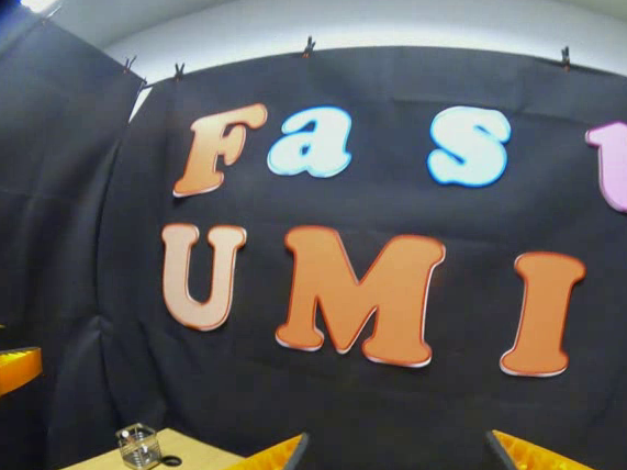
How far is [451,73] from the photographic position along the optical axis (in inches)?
29.99

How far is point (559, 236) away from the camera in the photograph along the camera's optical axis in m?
0.60

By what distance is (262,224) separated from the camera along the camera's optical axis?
0.85 m

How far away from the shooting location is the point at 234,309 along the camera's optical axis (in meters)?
0.84

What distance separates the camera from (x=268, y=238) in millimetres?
836

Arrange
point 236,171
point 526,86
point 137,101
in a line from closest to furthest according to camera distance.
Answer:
point 526,86 → point 236,171 → point 137,101

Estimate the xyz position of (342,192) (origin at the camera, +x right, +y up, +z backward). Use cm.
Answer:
(6.2, 10.9, -79.1)

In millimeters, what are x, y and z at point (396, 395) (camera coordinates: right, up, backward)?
(165, -383, -652)

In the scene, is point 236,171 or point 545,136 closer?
point 545,136

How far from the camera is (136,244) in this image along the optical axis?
102.7 centimetres

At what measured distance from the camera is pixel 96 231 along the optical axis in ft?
3.59

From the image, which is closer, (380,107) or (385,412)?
(385,412)

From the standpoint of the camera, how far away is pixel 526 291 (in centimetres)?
59.5

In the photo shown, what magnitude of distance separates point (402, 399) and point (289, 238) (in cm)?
47.3

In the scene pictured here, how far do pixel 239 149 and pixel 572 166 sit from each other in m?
0.83

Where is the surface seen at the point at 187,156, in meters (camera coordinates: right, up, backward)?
(-0.394, 0.278, -1.014)

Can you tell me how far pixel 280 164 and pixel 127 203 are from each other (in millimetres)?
588

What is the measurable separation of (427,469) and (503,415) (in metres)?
0.23

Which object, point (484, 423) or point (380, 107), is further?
point (380, 107)

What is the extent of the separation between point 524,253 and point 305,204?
0.50m

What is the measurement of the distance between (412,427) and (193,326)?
2.036 ft

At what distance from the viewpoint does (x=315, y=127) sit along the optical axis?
0.86 metres

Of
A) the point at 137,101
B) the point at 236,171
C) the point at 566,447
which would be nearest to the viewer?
the point at 566,447
